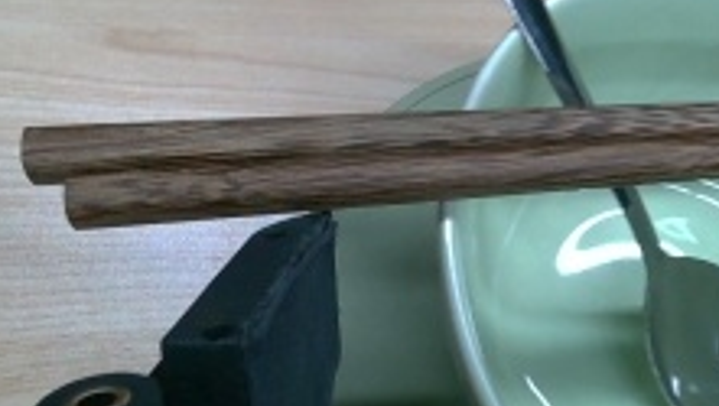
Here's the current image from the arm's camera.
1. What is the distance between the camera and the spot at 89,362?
~162 millimetres
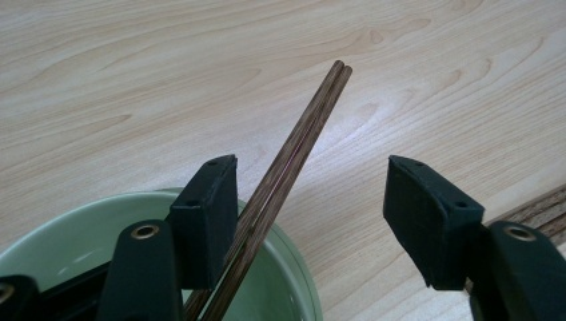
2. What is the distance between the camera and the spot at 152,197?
~108 millimetres
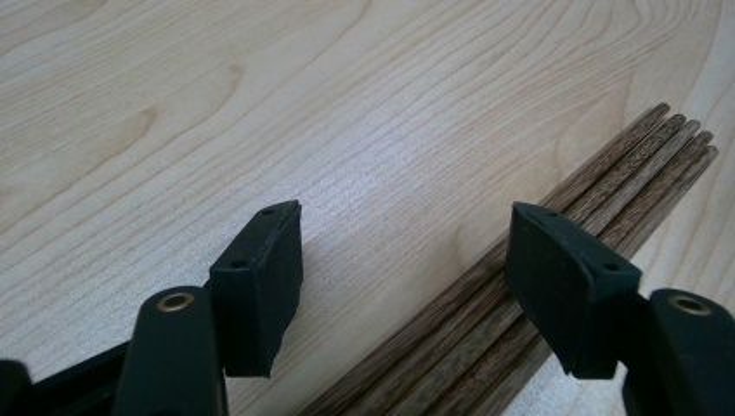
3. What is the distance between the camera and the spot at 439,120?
~135 millimetres
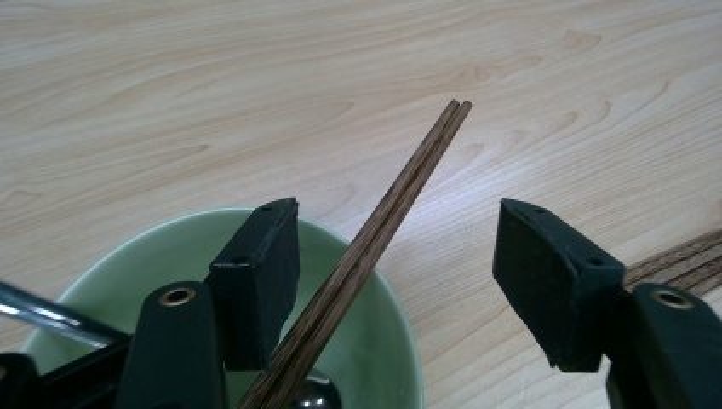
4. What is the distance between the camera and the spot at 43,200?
~202 millimetres
